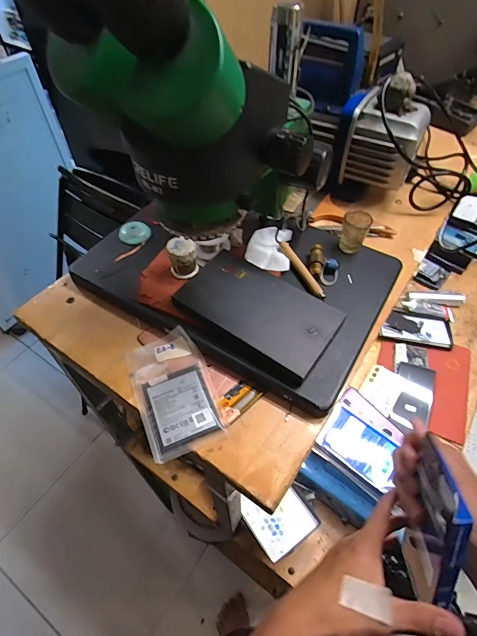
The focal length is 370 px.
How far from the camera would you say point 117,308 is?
47.1cm

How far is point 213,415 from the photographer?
376 mm

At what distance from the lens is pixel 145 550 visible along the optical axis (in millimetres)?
1216

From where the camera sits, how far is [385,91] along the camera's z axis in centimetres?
48.5

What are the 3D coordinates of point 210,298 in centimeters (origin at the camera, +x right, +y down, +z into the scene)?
(-3.2, -2.2, 42.3)

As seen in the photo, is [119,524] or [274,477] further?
[119,524]

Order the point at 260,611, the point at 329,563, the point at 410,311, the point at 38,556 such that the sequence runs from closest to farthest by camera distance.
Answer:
the point at 329,563
the point at 410,311
the point at 260,611
the point at 38,556

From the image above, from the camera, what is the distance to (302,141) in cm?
27.6

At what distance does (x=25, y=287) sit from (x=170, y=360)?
4.521 ft

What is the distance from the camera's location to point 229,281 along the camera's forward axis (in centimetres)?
44.0

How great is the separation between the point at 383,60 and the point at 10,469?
5.486ft

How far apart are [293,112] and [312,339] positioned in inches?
9.39

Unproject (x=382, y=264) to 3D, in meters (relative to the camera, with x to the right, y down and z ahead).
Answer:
(0.192, -0.071, 0.486)

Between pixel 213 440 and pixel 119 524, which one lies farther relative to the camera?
pixel 119 524

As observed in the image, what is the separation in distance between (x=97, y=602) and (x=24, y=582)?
25.5 cm

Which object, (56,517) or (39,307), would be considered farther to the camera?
(56,517)

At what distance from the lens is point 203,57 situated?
19.3 cm

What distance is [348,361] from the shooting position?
1.304 feet

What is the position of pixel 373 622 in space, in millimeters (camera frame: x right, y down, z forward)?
(108, 243, 293)

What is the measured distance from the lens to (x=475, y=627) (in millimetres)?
492

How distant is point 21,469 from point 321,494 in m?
1.243

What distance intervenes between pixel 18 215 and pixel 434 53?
1.375 meters

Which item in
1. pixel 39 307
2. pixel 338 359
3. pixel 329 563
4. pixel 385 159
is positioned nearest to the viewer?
pixel 329 563
